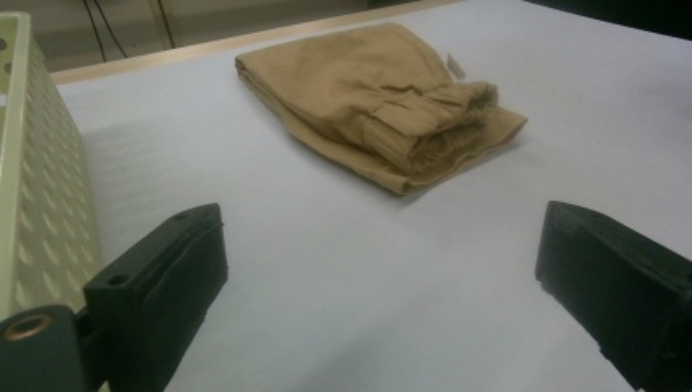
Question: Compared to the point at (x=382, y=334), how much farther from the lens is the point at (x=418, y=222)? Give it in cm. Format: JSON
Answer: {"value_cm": 4.9}

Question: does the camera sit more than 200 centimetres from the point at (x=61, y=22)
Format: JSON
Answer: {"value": false}

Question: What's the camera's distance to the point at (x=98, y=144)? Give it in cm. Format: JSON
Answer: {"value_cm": 25.4}

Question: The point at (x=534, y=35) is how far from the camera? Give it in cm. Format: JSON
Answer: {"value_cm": 43.7}

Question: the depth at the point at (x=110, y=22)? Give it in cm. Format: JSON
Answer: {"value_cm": 115.2}

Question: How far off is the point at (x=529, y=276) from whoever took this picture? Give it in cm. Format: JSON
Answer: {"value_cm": 17.6}

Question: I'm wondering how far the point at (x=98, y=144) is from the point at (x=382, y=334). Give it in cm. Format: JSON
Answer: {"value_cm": 23.9}

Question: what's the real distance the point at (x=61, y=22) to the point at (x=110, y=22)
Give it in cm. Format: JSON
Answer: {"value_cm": 13.0}

